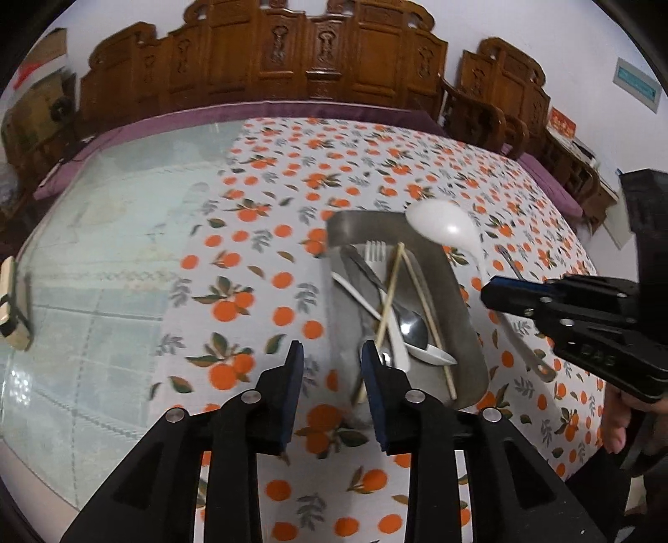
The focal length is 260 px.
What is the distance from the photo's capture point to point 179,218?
314 mm

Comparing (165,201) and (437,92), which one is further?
(437,92)

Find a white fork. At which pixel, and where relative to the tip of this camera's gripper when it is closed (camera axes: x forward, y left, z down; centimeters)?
(376, 263), offset (16.3, -5.0, -5.9)

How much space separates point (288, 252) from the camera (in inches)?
11.51

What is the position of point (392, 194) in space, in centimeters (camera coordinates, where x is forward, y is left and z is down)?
(38.1, -9.3, -14.1)

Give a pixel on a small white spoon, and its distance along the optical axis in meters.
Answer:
(430, 355), 0.224 meters

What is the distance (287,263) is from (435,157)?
0.442 meters

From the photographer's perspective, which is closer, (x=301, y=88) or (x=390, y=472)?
(x=390, y=472)

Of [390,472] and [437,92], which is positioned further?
[437,92]

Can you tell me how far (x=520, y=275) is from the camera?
0.322 meters

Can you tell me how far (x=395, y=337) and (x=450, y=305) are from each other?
6.8cm

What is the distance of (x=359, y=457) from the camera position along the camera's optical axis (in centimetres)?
17.9

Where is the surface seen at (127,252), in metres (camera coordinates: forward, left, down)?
(0.274, 0.289, -0.045)

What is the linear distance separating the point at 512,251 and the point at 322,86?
3.622ft

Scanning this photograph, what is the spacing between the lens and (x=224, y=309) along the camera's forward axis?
243mm

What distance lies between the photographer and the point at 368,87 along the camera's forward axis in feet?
3.111

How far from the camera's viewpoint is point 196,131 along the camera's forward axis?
18.94 inches

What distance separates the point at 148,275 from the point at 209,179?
0.199 meters

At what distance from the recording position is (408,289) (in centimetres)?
27.7

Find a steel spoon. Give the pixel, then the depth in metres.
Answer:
[411, 326], 0.244 metres
